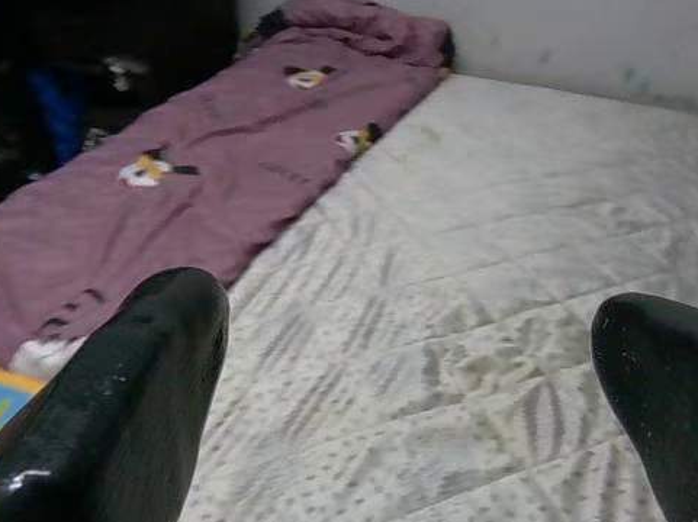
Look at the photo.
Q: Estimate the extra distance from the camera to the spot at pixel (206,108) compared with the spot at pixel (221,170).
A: ~182 mm
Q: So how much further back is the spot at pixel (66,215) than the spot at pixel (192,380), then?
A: ~756 mm
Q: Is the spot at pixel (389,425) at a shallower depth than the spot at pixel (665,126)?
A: yes
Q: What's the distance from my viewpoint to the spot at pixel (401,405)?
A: ~580 mm
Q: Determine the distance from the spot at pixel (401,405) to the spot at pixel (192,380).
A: ~516 mm
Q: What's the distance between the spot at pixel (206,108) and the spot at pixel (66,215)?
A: ~377 mm
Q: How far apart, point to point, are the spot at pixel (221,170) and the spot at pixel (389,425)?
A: ~537 mm
